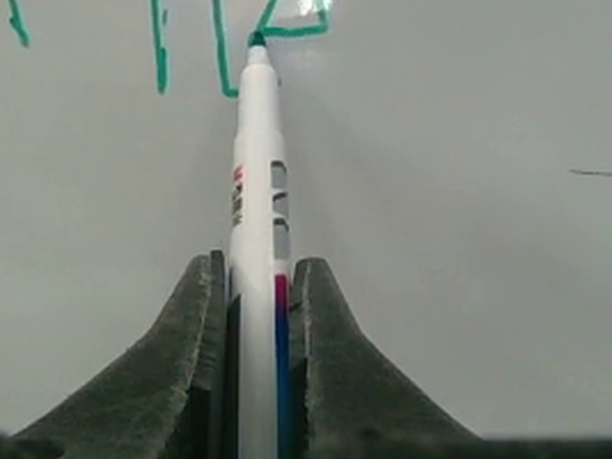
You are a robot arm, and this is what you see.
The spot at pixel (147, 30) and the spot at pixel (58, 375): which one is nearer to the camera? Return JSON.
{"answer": "spot at pixel (147, 30)"}
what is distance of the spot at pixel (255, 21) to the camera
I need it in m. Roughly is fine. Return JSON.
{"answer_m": 0.19}
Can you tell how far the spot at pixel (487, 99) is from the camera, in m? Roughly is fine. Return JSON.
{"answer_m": 0.19}
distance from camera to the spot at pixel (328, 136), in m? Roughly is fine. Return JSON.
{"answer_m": 0.20}
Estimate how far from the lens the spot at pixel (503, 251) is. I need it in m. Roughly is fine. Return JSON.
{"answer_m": 0.21}
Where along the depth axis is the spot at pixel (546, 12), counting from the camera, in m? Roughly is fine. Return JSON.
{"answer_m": 0.18}
